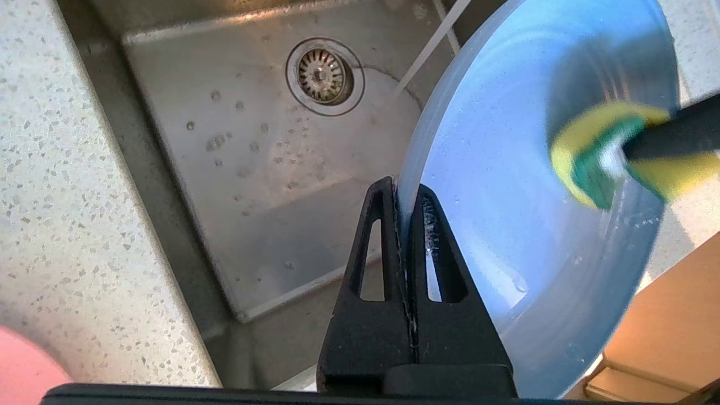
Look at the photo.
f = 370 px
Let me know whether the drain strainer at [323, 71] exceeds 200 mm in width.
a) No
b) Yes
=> a)
